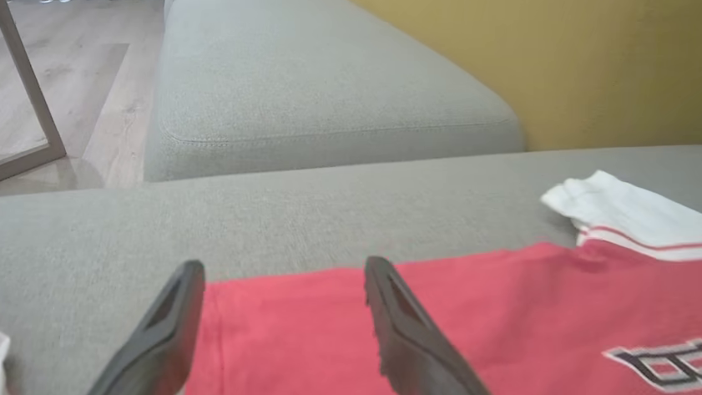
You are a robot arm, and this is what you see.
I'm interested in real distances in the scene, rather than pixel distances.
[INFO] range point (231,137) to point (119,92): 124.3 cm
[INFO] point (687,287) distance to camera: 27.9 cm
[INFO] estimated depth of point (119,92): 146.8 cm
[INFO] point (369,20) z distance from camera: 103.6 cm
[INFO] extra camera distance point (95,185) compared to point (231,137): 43.1 cm
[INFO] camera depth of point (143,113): 132.3 cm
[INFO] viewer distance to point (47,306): 21.4 cm
